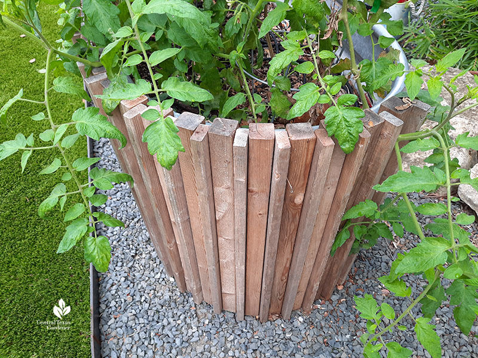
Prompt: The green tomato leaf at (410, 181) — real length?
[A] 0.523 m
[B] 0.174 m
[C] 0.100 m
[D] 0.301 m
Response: C

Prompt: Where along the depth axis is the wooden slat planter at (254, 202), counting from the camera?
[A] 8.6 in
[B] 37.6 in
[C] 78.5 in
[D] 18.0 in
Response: B

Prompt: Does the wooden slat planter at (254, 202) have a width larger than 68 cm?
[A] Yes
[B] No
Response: B

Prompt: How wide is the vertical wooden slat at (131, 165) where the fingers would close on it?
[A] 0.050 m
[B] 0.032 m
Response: B

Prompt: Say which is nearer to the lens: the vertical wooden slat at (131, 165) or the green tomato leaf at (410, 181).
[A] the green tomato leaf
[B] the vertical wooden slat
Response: A

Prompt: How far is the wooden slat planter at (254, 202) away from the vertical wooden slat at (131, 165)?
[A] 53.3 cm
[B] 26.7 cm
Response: B

